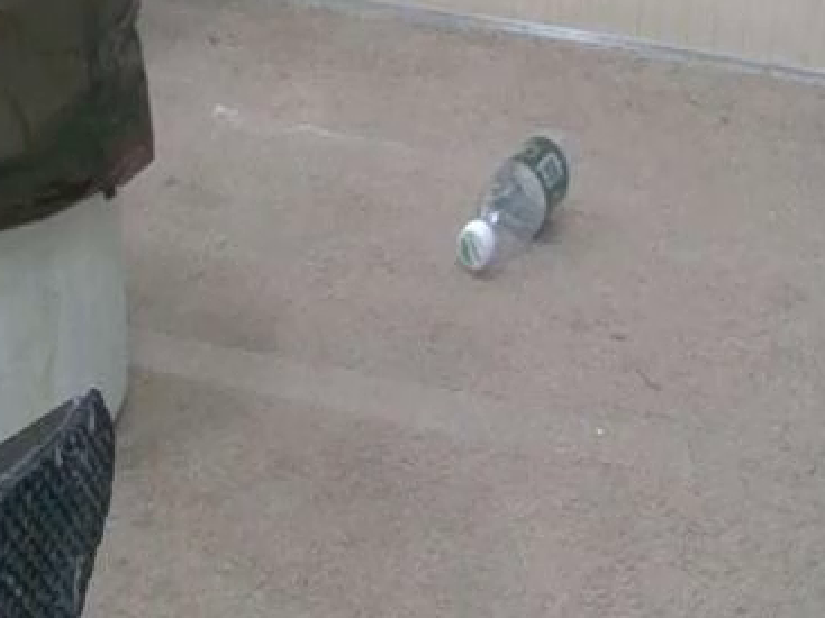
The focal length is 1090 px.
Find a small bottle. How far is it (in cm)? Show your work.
Location: (527, 185)
Edges: (467, 269), (558, 146)
Size in the image = √((558 − 467)² + (269 − 146)²) = 153 px
Physical size ≈ 13.5 cm
Depth = focal length × physical size / size in the image = 1090 × 13.5 / 153 = 96.2 cm
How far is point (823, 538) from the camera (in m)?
0.694
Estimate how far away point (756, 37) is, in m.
1.446
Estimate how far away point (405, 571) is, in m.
0.649
